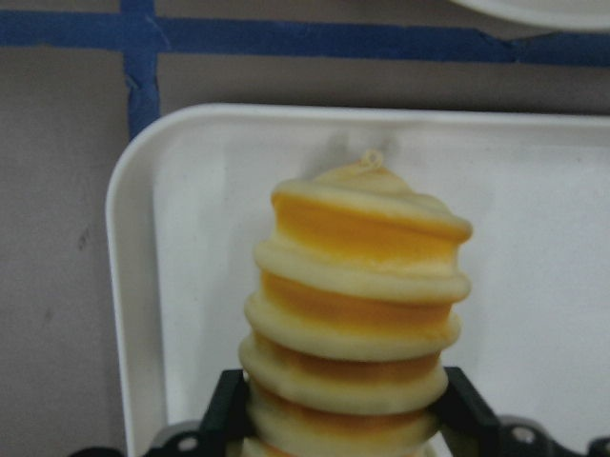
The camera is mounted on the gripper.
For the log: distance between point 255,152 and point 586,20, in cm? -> 9.5 cm
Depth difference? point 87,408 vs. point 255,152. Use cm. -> 2.4 cm
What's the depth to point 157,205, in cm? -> 14.2 cm
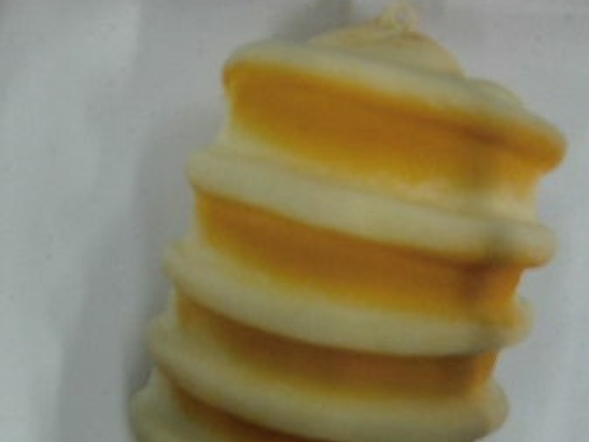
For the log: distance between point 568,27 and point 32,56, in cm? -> 10.1 cm
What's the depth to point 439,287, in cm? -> 12.5 cm
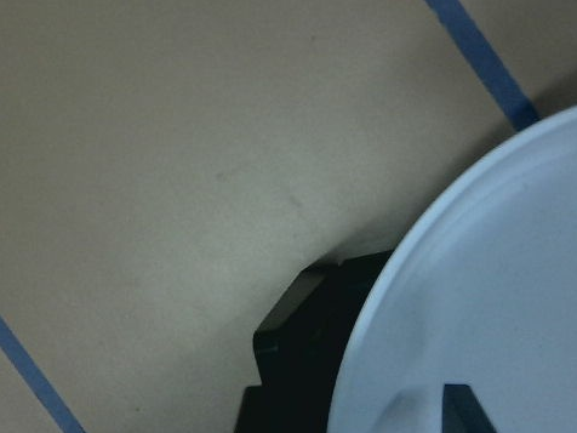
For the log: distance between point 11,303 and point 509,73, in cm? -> 23.2 cm
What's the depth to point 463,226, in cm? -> 18.4 cm
